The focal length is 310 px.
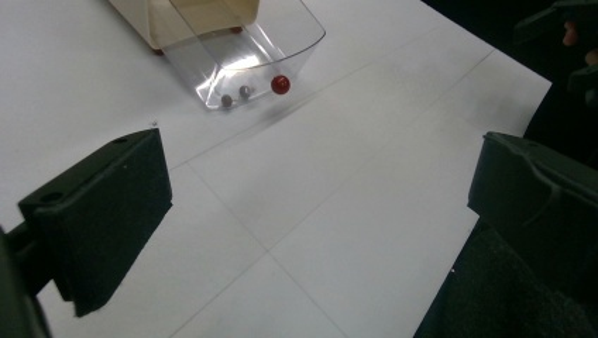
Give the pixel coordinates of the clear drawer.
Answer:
[243,54]

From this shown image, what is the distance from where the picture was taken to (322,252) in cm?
21.5

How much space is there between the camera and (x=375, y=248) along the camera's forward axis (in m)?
0.23

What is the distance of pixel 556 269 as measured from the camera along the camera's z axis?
62mm

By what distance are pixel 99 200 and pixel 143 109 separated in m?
0.21

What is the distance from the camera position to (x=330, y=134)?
0.29 meters

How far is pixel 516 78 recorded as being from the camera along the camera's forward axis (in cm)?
47.5

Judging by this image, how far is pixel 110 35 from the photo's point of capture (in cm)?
29.1

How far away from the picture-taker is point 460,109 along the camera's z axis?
0.38m

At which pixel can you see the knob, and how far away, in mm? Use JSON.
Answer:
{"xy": [281, 85], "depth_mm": 267}

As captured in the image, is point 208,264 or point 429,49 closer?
point 208,264

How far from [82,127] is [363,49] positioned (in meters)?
0.33

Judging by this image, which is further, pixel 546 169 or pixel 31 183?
pixel 31 183

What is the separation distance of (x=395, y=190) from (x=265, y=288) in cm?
14.5

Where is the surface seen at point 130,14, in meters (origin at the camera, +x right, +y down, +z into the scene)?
(-0.154, -0.142, 0.278)

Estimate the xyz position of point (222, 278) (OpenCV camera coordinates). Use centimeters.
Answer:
(-4.6, 6.8, 18.7)

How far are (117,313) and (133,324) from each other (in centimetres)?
1.0

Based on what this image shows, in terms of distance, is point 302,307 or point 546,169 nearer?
point 546,169

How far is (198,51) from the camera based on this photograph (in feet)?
0.73
